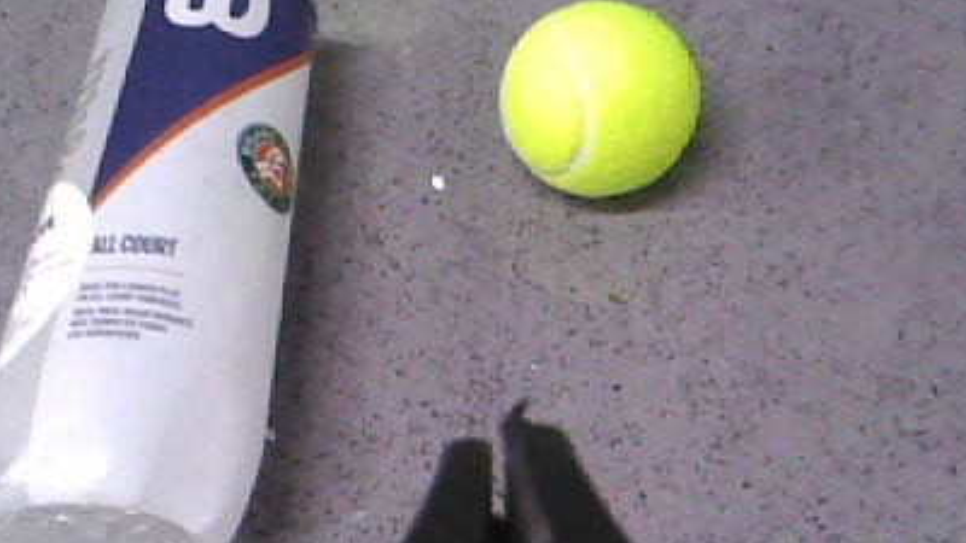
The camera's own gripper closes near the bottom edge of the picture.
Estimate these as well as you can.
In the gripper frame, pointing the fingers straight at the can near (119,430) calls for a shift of 0.093 meters to the left and 0.085 meters down.
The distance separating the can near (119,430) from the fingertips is 0.199 meters.
